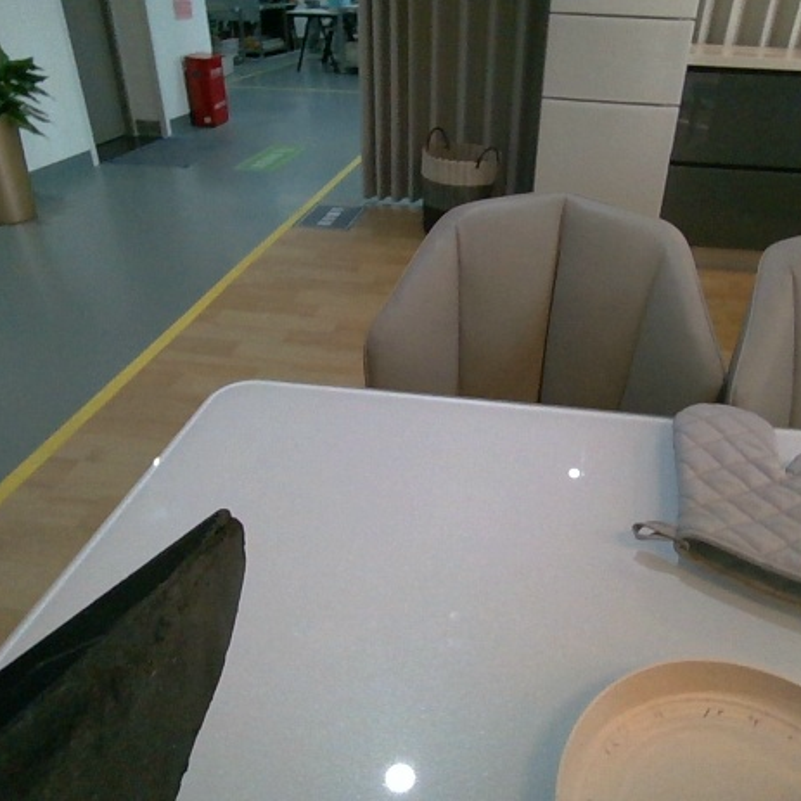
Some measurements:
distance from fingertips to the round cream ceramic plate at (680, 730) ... 403 millimeters.
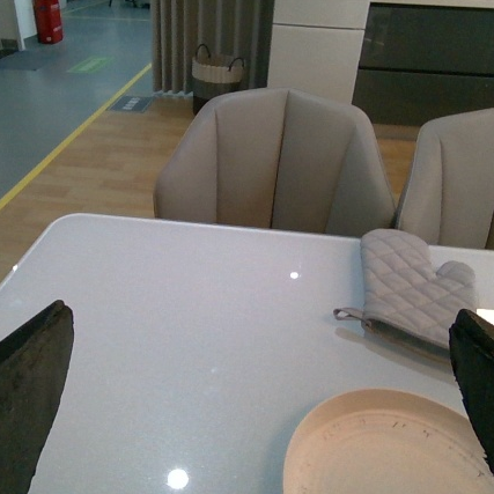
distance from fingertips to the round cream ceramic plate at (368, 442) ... 408 millimeters.
